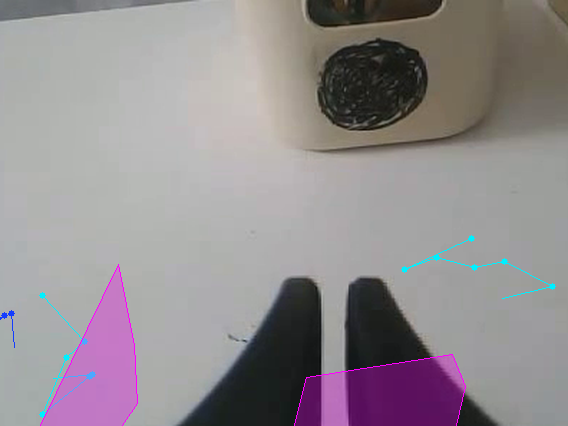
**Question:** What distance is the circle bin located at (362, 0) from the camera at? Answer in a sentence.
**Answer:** The depth is 424 millimetres.

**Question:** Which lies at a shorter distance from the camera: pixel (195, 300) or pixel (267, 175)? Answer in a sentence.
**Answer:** Pixel (195, 300) is in front.

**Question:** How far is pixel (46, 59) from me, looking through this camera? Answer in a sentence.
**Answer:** It's roughly 641 millimetres from the lens.

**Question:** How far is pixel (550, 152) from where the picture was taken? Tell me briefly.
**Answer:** About 442 millimetres.

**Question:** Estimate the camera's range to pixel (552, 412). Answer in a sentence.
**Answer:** Its depth is about 312 millimetres.

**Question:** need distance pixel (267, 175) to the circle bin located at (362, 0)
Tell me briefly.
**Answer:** About 128 millimetres, straight-line.

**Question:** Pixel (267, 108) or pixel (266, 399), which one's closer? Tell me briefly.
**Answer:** Pixel (266, 399), I think.

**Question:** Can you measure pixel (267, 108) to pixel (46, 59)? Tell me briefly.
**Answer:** About 283 millimetres.

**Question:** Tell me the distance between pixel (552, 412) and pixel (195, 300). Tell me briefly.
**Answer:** 185 millimetres

